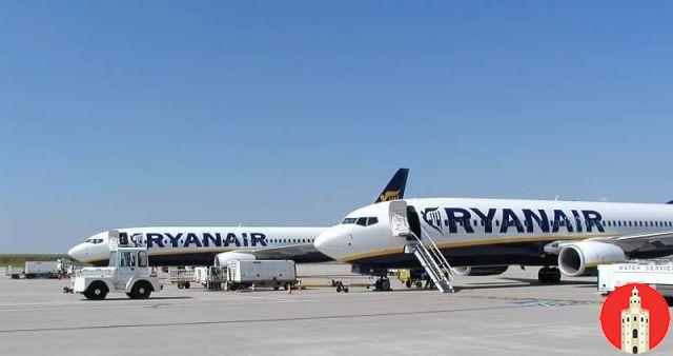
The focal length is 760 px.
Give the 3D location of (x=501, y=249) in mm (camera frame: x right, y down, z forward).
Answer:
(7375, 3181, 34250)

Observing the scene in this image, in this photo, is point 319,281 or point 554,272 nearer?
point 554,272

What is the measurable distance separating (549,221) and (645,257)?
17.2ft

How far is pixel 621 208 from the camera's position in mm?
40188

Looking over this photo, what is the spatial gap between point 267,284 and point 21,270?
136ft

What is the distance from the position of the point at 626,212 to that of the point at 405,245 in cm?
1480

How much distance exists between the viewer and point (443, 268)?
104ft

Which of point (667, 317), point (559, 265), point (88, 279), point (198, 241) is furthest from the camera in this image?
point (198, 241)

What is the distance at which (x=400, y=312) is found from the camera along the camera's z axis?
816 inches

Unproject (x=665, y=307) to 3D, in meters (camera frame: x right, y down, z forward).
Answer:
(3.06, 1.20, 7.12)

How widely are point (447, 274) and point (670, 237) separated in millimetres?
10492

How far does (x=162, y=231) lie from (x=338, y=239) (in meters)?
24.4

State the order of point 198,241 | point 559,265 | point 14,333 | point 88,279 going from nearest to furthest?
point 14,333 < point 88,279 < point 559,265 < point 198,241

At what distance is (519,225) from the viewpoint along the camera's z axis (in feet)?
114

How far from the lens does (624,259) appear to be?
33.8m

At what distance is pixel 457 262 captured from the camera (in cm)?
3347

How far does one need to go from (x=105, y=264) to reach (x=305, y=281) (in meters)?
15.0

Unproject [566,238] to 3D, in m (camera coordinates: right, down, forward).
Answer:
(10.92, 2.87, 36.31)

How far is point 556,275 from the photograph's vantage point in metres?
37.8

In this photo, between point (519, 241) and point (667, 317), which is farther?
point (519, 241)

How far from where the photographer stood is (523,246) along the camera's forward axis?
34.9 meters

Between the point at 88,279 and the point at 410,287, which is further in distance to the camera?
the point at 410,287

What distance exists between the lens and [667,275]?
21.8m
